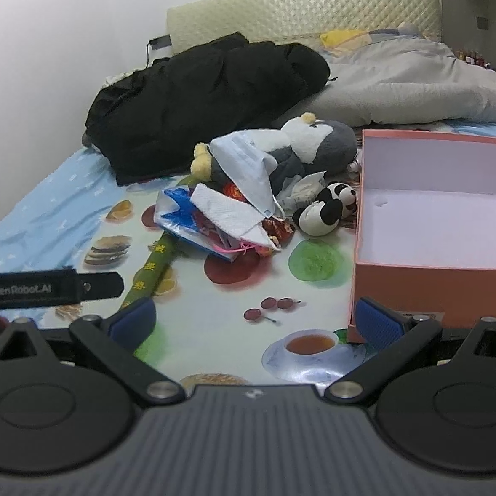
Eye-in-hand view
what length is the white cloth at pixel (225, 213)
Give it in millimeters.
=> That's around 122 mm.
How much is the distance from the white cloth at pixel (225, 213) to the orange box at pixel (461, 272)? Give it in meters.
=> Straight line: 0.316 m.
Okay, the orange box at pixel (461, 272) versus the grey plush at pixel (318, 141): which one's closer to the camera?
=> the orange box
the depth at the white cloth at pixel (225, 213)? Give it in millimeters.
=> That's 445 mm.
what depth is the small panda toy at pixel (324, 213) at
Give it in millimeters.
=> I'd estimate 444 mm.
